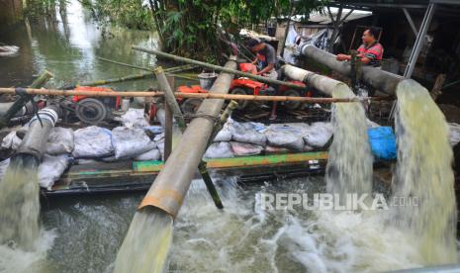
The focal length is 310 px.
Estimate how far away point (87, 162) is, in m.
4.918
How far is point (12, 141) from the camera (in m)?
4.723
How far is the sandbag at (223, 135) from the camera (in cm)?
559.8
